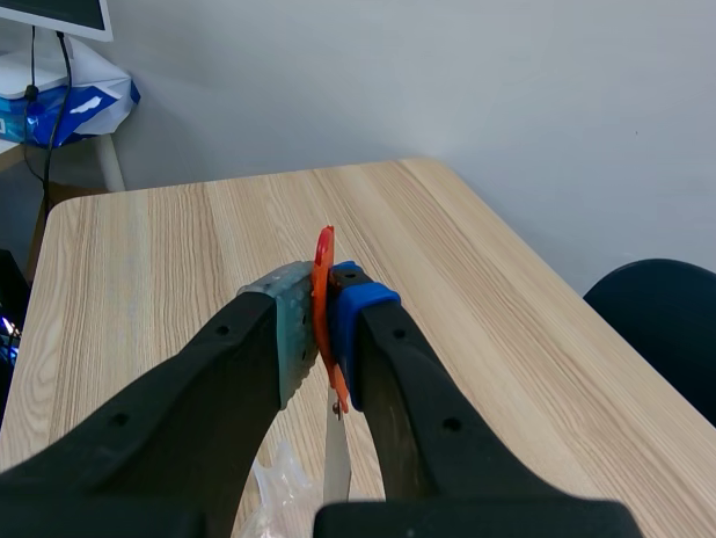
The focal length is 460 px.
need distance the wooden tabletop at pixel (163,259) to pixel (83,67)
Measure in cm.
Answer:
About 46.6 cm
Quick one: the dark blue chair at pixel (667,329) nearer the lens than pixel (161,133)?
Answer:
Yes
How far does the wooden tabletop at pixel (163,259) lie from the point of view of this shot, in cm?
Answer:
About 55.2 cm
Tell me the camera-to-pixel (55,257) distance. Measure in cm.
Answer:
About 54.0 cm
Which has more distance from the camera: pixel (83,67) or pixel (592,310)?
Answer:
Pixel (83,67)
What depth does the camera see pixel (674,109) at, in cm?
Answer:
About 64.2 cm
